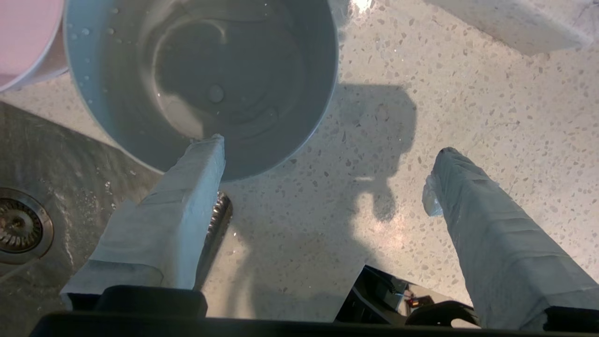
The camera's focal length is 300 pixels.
**Of the surface at column 266, row 49 and the surface at column 567, row 230, which one is farther from the camera?**
The surface at column 567, row 230.

**For this image, determine the depth of the wet grey-white bowl located at column 200, row 84.**
About 189 millimeters.

**What's the distance from my viewpoint to the surface at column 230, row 306?**
About 227 millimeters.

**The surface at column 366, row 95 — depth?**
About 195 millimeters.

**does the surface at column 514, row 64 exceed 100 millimeters in distance from the camera
Reply YES or NO.**
YES.

